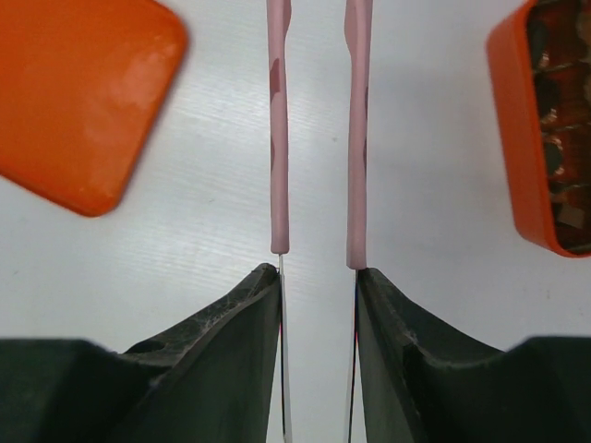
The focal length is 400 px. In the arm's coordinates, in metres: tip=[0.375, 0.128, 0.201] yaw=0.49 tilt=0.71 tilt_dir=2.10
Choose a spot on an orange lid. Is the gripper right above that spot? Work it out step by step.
Orange lid: at (57, 68)
Going straight down, the gripper lands at: (328, 205)
Gap right in the image ≈ -0.223 m
Gap up in the image ≈ 0.112 m
Image right, in the arm's axes = (cos(yaw), sin(yaw)) = (cos(0.49), sin(0.49)) = (0.882, 0.471)
Image up, in the arm's axes = (-sin(yaw), cos(yaw)) = (-0.471, 0.882)
Move = gap right × image right + gap up × image up = -0.223 × (0.882, 0.471) + 0.112 × (-0.471, 0.882) = (-0.249, -0.006) m
Goal = tip + move = (0.375, 0.128) + (-0.249, -0.006) = (0.126, 0.122) m
Length of the move = √((-0.249)² + (-0.006)²) = 0.249 m
Lined up (within 0.02 m)? 0.249 ≥ 0.02, so no
